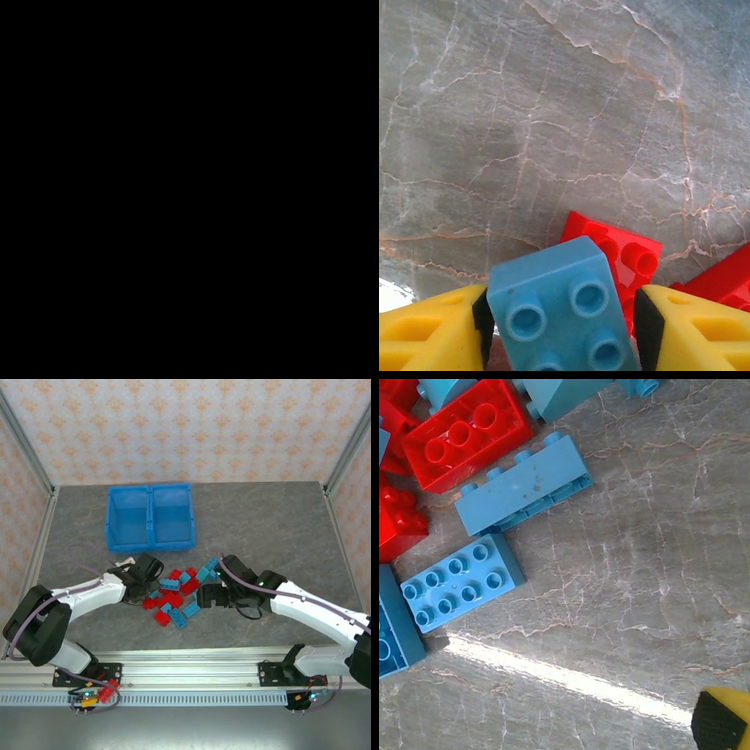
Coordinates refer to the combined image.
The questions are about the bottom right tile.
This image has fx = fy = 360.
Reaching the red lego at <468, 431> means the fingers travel 2 cm to the left, 5 cm up and 13 cm forward.
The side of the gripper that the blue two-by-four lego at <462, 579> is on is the left.
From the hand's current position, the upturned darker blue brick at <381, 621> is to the left.
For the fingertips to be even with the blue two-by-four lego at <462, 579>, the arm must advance 10 cm.
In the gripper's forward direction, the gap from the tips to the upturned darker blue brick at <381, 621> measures 11 cm.
